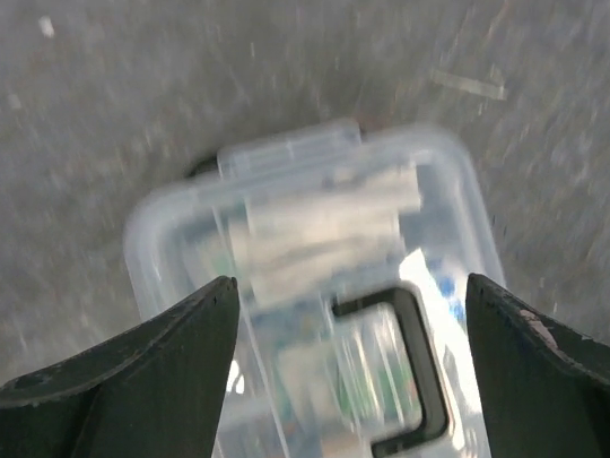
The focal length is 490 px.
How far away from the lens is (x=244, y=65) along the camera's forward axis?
0.36m

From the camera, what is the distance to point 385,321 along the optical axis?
0.23 m

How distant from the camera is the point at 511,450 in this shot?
102 millimetres

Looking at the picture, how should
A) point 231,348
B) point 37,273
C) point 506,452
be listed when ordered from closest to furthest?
point 506,452 → point 231,348 → point 37,273

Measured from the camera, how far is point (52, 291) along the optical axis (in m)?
0.34

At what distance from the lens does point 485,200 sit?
381 millimetres

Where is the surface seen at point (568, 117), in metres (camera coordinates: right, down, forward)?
(0.226, -0.096, 0.394)

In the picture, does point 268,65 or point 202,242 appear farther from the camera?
point 268,65

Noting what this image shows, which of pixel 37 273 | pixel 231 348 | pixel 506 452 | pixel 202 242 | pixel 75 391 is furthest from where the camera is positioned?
pixel 37 273

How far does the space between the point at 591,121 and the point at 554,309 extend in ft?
0.54

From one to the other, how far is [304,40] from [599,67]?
0.26 metres

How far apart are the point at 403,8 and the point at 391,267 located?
0.24 meters

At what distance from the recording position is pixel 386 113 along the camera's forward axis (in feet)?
1.23

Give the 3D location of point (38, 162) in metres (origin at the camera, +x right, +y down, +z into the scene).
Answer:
(-0.175, -0.044, 0.342)

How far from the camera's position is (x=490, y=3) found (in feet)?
1.28

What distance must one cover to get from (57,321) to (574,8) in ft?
1.56

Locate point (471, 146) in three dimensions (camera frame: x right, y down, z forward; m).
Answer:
(0.135, -0.067, 0.382)

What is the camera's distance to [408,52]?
37.8cm

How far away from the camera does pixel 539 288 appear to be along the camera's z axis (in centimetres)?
38.4

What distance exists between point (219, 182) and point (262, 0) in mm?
198

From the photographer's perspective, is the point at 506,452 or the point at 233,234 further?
the point at 233,234

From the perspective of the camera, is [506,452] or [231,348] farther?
[231,348]
